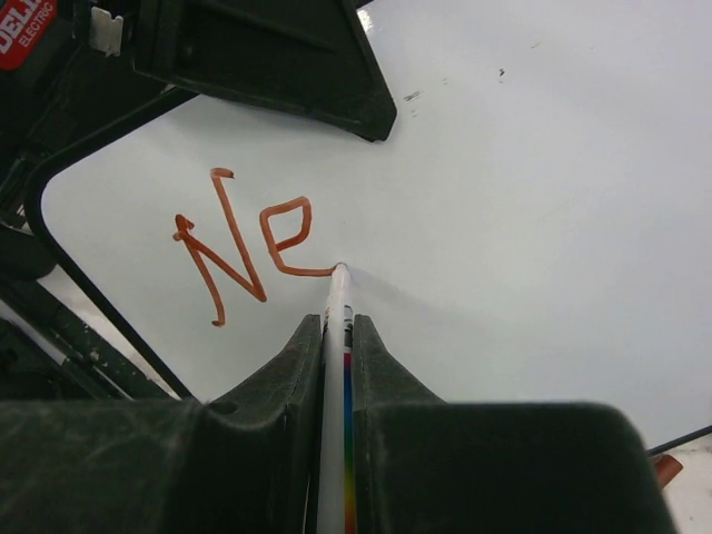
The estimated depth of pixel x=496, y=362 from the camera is 218 mm.
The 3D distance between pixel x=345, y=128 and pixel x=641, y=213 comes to 137 mm.
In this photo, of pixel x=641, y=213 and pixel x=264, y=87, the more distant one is pixel x=641, y=213.
